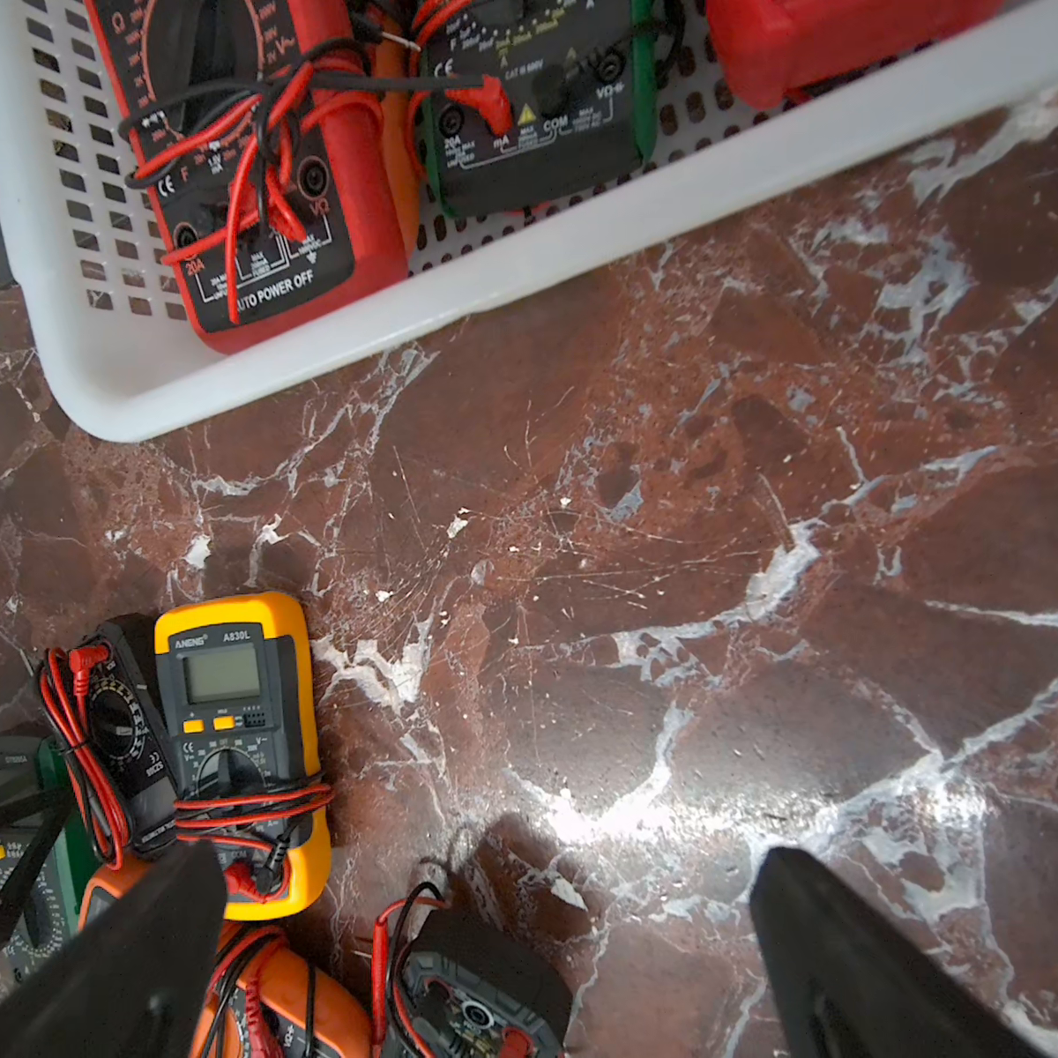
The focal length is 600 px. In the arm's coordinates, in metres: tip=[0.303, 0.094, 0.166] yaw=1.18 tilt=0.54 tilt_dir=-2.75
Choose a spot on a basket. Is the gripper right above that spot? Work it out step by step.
Basket: at (709, 197)
Going straight down, the gripper lands at: (639, 630)
Error right in the image ≈ 0.027 m
Error up in the image ≈ 0.114 m
Image right, in the arm's axes = (cos(yaw), sin(yaw)) = (cos(1.18), sin(1.18)) = (0.381, 0.925)
Image up, in the arm's axes = (-sin(yaw), cos(yaw)) = (-0.925, 0.381)
Move = error right · image right + error up · image up = 0.027 · (0.381, 0.925) + 0.114 · (-0.925, 0.381) = (-0.095, 0.068) m
New position = tip + move = (0.303, 0.094) + (-0.095, 0.068) = (0.208, 0.162) m
Distance to move = √((-0.095)² + 0.068²) = 0.117 m
Lined up (within 0.02 m)? 0.117 ≥ 0.02, so no
